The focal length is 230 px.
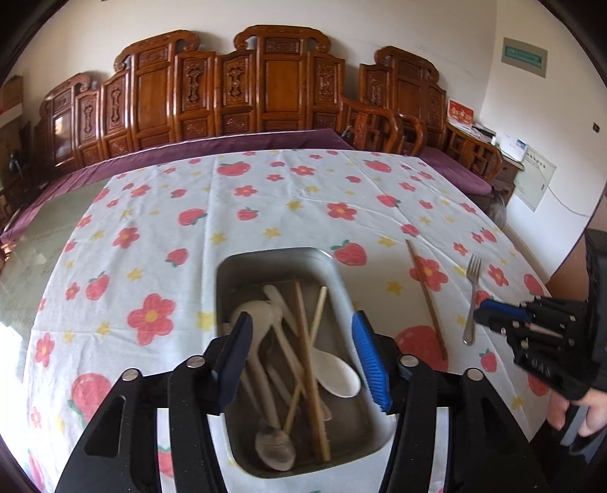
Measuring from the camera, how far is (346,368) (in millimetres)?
199

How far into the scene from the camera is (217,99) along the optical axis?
935 mm

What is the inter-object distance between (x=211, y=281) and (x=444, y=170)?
1106 mm

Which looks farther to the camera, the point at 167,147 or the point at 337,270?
the point at 167,147

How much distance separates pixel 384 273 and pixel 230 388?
276mm

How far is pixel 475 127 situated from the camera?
4.057 ft

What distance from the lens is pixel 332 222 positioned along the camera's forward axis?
38.2cm

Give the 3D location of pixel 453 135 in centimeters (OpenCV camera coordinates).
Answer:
(102.1, -83.2, 117.9)

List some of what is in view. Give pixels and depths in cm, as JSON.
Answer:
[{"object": "metal tray", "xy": [337, 281], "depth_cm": 23.5}, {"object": "single chopstick", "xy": [427, 299], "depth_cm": 28.4}, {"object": "metal fork", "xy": [472, 300], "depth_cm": 28.5}, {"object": "strawberry-and-flower tablecloth", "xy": [304, 197], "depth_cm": 42.8}]

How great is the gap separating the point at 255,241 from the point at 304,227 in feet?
0.272

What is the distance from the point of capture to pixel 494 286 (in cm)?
31.1

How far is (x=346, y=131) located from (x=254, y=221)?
3.193 ft

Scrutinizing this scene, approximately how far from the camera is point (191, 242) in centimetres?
32.0

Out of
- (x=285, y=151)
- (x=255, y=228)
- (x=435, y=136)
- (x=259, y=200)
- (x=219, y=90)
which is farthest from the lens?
(x=435, y=136)

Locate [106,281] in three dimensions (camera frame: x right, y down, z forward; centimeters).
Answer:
(-28.8, 3.5, 25.0)

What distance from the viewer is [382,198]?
45.8cm

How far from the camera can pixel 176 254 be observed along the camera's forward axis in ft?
0.991

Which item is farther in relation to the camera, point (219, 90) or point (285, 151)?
point (219, 90)
